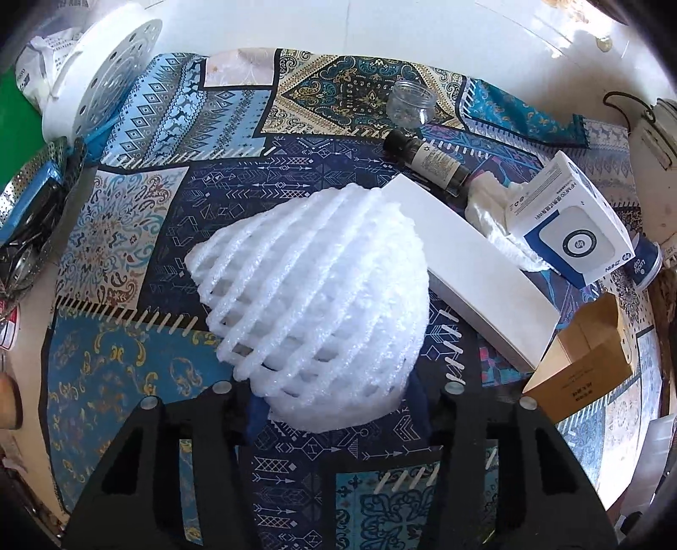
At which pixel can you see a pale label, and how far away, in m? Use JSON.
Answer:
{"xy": [432, 163], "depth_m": 0.184}

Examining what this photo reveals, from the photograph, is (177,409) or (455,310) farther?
(455,310)

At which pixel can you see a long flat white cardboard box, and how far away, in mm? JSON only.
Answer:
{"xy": [474, 271], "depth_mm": 144}

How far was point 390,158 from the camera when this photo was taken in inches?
8.28

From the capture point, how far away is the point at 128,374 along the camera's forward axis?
11.3 cm

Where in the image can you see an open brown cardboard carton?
[588, 364]

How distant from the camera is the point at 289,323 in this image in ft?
0.251

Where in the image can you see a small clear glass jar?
[409, 104]

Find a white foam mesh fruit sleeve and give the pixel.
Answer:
(315, 296)

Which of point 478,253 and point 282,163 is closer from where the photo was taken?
point 478,253

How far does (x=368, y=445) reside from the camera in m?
0.114

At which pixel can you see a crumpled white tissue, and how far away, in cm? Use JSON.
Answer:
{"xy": [499, 229], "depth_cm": 16.4}

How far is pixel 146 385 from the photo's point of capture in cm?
11.3

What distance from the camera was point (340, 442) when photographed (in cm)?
11.4

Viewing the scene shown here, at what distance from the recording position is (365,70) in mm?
237

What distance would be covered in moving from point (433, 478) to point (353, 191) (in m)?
0.155

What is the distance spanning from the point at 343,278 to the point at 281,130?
0.205 meters

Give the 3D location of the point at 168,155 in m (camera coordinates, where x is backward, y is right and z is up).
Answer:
(-0.198, -0.169, 0.117)

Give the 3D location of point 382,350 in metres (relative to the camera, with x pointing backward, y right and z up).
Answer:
(-0.081, 0.014, -0.025)

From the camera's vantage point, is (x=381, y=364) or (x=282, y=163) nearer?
(x=381, y=364)

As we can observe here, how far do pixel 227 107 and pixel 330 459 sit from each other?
0.342m

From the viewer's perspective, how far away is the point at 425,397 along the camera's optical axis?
7.6cm

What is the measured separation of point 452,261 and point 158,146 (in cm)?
29.5
